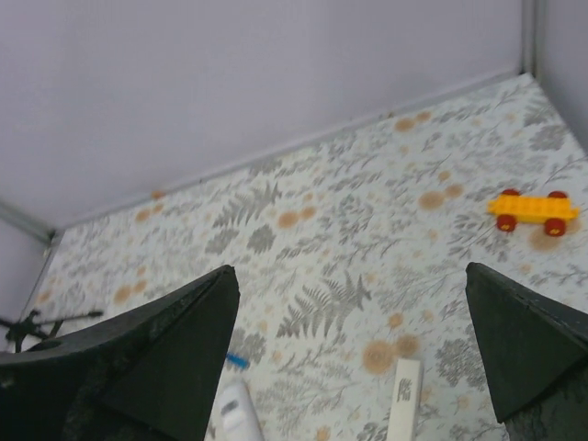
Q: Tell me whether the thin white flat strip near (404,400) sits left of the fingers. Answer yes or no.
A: no
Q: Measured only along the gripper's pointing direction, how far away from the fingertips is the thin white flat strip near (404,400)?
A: about 2.3 in
